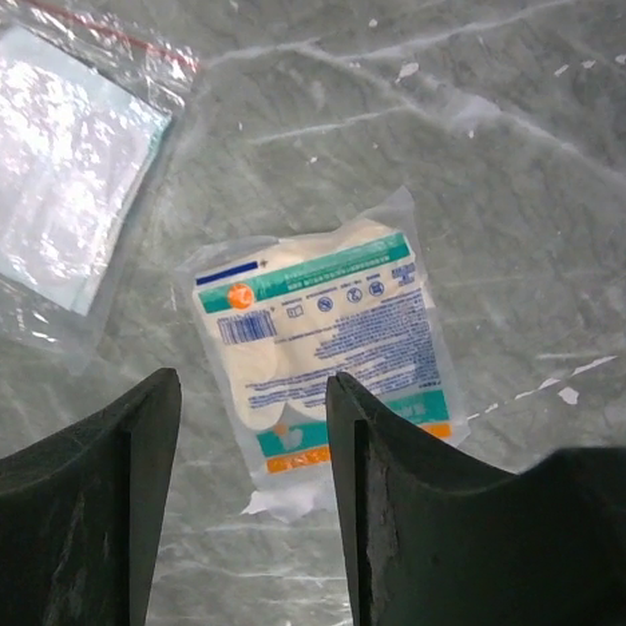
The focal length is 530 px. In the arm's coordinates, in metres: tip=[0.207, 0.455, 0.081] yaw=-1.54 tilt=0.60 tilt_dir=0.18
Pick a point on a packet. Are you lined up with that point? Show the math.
Packet: pixel (296, 310)
Going straight down, the gripper lands at: (281, 312)
Gap right in the picture ≈ 0.005 m
Gap up in the picture ≈ 0.001 m
Picture right, in the arm's axes = (cos(yaw), sin(yaw)) = (cos(-1.54), sin(-1.54)) = (0.031, -1.000)
Picture up, in the arm's axes = (-sin(yaw), cos(yaw)) = (1.000, 0.031)
Move = gap right × picture right + gap up × picture up = 0.005 × (0.031, -1.000) + 0.001 × (1.000, 0.031) = (0.001, -0.005) m
Goal = tip + move = (0.207, 0.455) + (0.001, -0.005) = (0.208, 0.450) m
Length of the move = √(0.001² + (-0.005)²) = 0.005 m
Lined up (within 0.02 m)? 0.005 < 0.02, so yes
